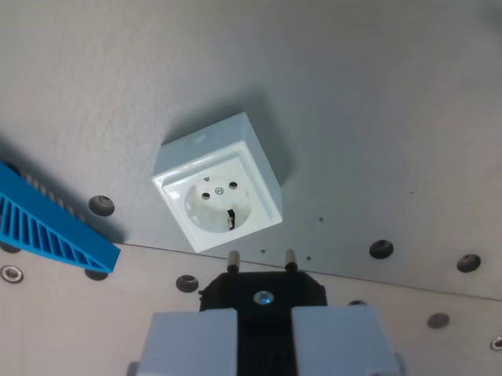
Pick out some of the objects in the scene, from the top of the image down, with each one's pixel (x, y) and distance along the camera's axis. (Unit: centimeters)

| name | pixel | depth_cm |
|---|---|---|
| white power socket | [217, 181] | 29.4 |
| blue plastic part | [30, 222] | 31.1 |

